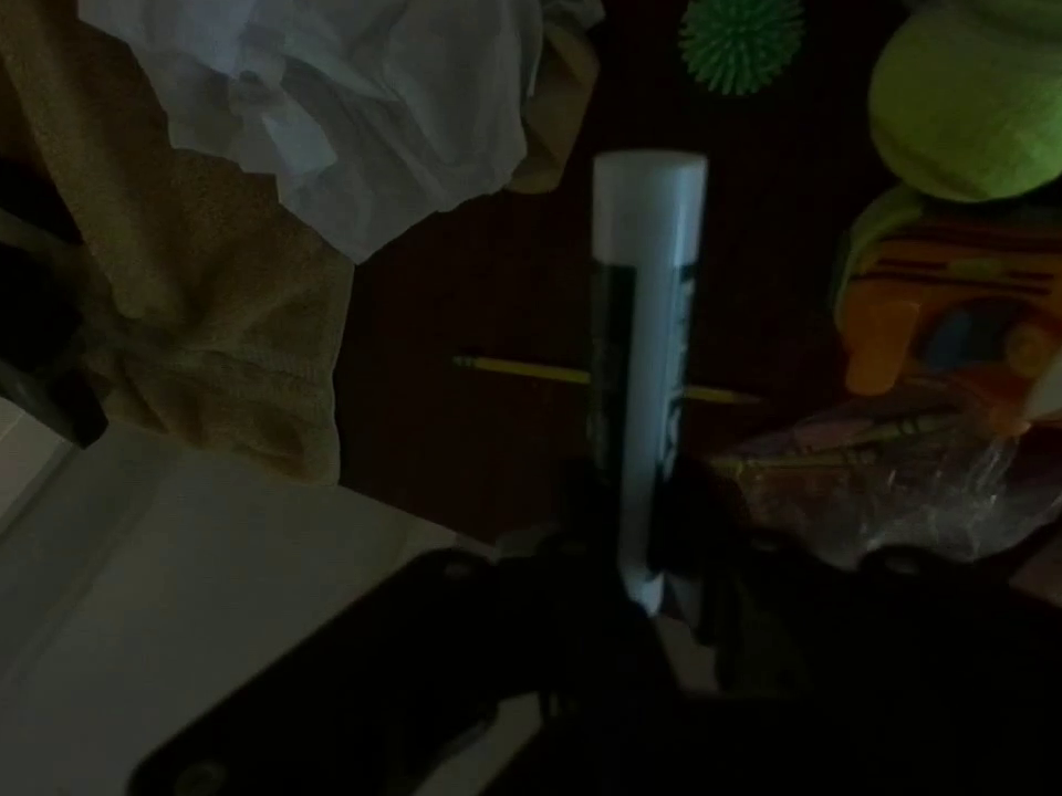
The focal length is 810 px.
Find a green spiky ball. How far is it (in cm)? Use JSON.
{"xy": [740, 43], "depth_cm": 27.2}
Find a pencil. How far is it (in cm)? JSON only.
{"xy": [522, 368], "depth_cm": 46.1}
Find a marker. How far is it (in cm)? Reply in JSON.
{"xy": [648, 276], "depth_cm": 13.6}
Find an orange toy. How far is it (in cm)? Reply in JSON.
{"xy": [1021, 321], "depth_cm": 27.5}
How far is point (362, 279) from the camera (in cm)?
45.7
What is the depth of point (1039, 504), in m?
0.35
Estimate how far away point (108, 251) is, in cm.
47.2
